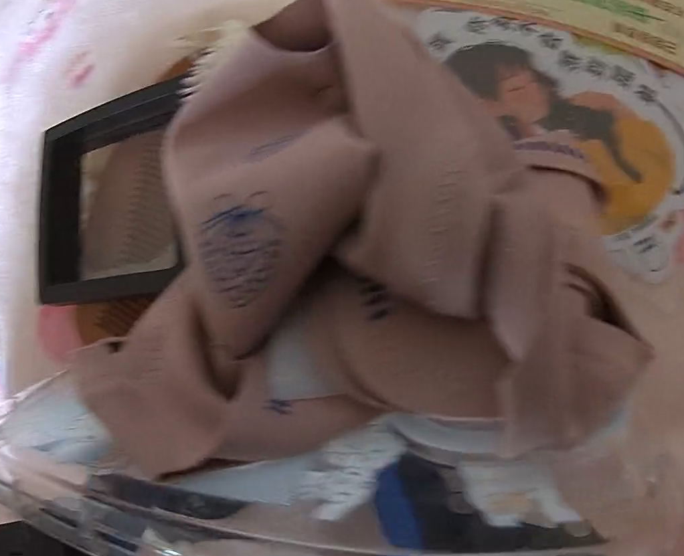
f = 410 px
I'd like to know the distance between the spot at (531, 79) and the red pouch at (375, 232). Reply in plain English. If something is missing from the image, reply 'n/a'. n/a
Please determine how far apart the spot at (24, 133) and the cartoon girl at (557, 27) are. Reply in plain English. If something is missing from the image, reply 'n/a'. Somewhere around 205 millimetres.
